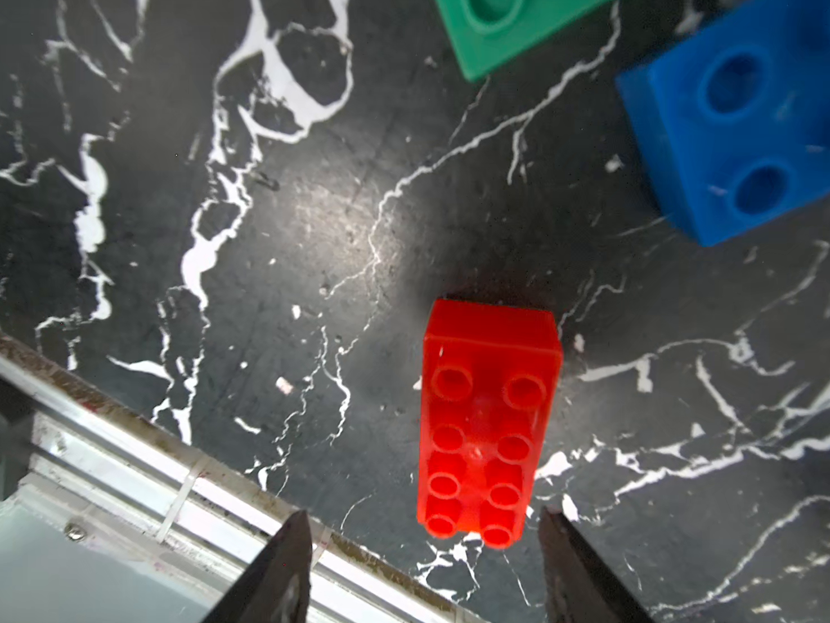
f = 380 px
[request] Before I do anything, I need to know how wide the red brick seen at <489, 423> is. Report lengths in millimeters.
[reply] 30mm.
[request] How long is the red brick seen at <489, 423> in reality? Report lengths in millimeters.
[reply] 61mm.
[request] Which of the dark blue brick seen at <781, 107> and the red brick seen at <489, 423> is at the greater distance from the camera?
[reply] The red brick.
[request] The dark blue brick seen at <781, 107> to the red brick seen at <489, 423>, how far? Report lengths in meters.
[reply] 0.075m.
